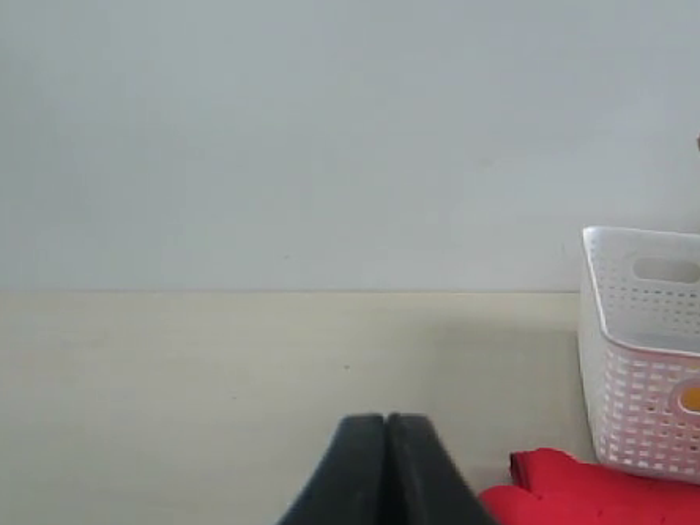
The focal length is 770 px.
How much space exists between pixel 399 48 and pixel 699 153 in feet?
0.911

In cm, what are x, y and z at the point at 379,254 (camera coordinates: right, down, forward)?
(2.7, -0.7, 72.3)

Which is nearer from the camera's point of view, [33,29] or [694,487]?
[694,487]

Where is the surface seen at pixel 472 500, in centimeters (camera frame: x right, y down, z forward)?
(1.4, 2.8, 9.0)

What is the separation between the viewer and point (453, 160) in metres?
0.679

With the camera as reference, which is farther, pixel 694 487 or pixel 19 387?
pixel 19 387

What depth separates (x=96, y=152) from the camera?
68.8 cm

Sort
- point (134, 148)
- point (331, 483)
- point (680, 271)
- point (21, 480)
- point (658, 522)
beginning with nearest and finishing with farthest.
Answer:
point (331, 483) → point (658, 522) → point (21, 480) → point (680, 271) → point (134, 148)

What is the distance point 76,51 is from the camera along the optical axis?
0.649 meters

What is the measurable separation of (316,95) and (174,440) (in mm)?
304

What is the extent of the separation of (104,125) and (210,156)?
0.091 meters

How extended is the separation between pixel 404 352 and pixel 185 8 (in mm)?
328

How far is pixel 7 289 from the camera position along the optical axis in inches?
29.59

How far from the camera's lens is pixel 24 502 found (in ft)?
1.573

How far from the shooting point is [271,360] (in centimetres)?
62.8

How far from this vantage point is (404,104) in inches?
25.92

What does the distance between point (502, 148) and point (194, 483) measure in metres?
0.377

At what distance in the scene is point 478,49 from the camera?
0.636m

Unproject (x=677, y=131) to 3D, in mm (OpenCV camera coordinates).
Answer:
(282, -113, 662)

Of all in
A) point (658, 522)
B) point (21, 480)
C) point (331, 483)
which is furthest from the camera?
point (21, 480)

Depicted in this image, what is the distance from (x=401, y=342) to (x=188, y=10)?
32.1 cm

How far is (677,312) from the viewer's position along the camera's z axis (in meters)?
0.594

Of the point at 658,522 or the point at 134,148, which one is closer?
the point at 658,522
